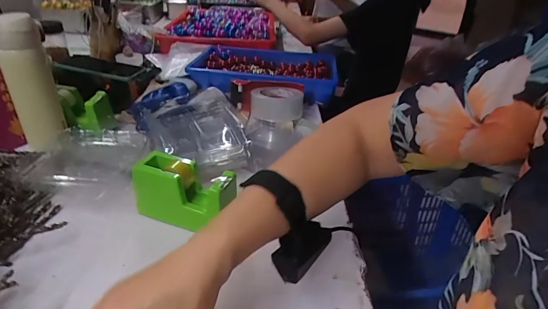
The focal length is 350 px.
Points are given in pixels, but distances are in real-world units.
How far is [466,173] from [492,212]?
0.081 m

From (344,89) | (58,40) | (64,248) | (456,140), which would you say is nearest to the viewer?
(456,140)

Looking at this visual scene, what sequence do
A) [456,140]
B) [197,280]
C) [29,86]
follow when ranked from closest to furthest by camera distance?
[197,280], [456,140], [29,86]

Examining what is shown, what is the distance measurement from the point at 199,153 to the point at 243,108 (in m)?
0.236

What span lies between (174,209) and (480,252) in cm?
33.5

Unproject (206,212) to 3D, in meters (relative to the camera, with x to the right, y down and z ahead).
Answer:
(-0.085, 0.073, 0.436)

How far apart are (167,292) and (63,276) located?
0.689 ft

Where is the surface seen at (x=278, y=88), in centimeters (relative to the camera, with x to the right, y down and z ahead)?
(1.1, -14.6, 76.6)

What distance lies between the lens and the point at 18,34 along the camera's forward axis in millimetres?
489

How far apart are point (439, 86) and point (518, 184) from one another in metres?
0.110

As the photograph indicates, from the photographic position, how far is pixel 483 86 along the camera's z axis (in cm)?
27.5

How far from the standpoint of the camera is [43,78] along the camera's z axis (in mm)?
538

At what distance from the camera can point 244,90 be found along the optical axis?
739 millimetres

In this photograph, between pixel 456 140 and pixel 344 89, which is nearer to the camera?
pixel 456 140

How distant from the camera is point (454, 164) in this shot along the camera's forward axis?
0.313 metres

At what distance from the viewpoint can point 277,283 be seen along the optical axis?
0.377 meters

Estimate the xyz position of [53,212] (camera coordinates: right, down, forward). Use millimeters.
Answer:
(-296, 78, 464)

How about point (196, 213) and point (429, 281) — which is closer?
point (196, 213)

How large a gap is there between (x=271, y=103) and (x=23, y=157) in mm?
426

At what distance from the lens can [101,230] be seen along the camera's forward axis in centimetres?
43.8

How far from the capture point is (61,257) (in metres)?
0.403

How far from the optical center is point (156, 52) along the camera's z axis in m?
0.972

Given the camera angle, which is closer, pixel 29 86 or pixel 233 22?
pixel 29 86
